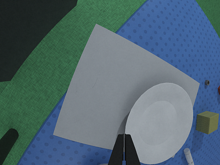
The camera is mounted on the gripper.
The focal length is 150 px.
What is the two-direction offset between the gripper axis and the marker located at <188, 156>?
1: right: 19.4 cm; up: 25.3 cm
2: left: 19.4 cm; up: 25.3 cm
3: left: 19.4 cm; down: 25.3 cm
4: right: 19.4 cm; down: 25.3 cm
Answer: 4
I want to know the distance between the gripper fingertips and the nut located at <207, 82>.
1: 38.6 cm
2: 18.1 cm
3: 82.5 cm
4: 176.2 cm
Answer: 1
Where does the plate located at <160, 122> sit laterally compared with the fingertips?
1: right: 8.6 cm
2: left: 8.6 cm
Answer: 1
fingertips to the cube located at <207, 122> under 17 cm?
1: No
2: Yes
Answer: 1
For this image, determine the depth of the plate located at <160, 122>.
1: 18.1 cm
2: 62.3 cm
3: 33.6 cm
Answer: 3
What forward distance along the approach axis separates the fingertips from the marker located at <188, 156>?
1: 35.0 cm
2: 6.5 cm
3: 11.4 cm
4: 19.9 cm
Answer: 4
